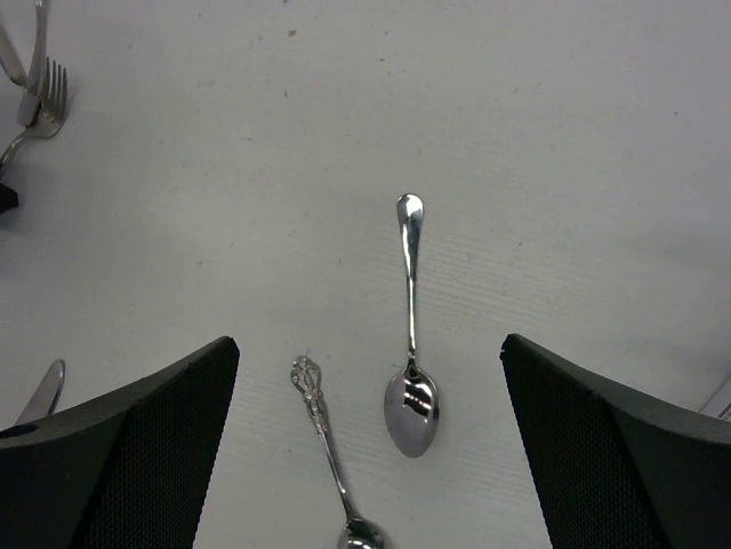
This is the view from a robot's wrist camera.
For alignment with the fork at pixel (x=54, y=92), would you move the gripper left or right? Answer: left
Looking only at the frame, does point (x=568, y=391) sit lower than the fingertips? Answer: Yes.
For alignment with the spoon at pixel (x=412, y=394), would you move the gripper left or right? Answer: right
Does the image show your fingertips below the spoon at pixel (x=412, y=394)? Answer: No.
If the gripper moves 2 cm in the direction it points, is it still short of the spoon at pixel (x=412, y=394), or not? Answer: Yes.
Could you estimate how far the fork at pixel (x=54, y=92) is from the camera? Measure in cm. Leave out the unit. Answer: 34.4
